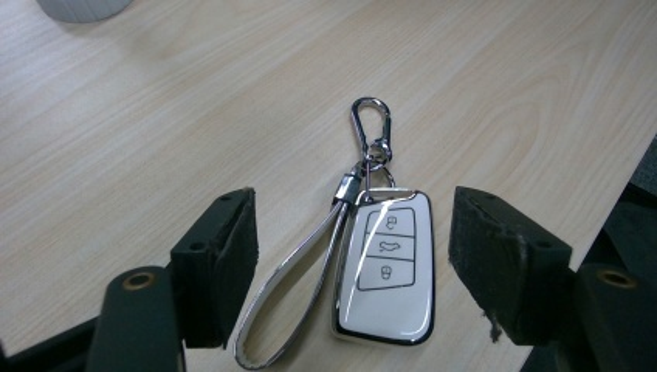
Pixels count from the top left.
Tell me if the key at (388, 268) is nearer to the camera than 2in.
No
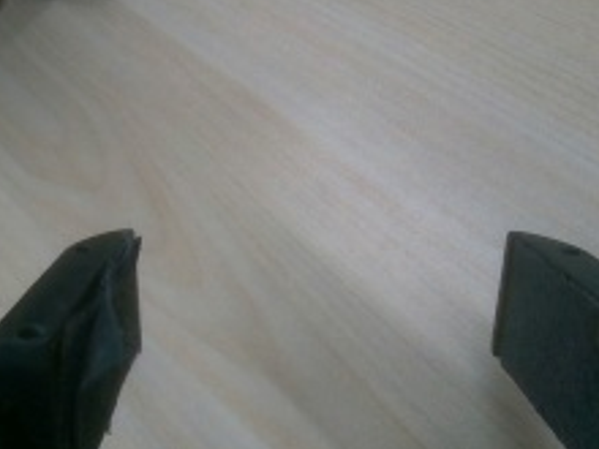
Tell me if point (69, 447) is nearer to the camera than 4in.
Yes
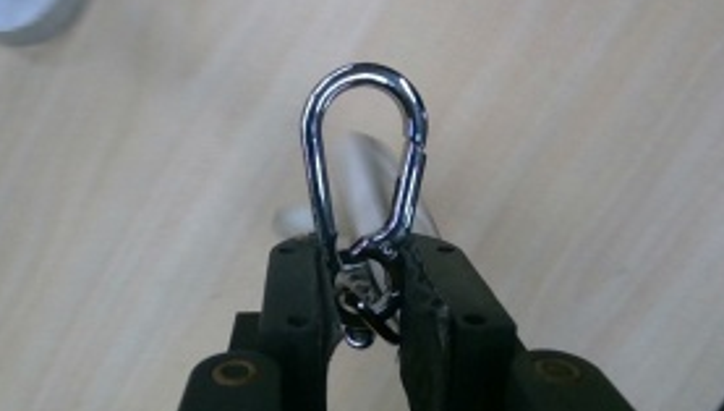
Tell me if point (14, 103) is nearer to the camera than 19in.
Yes
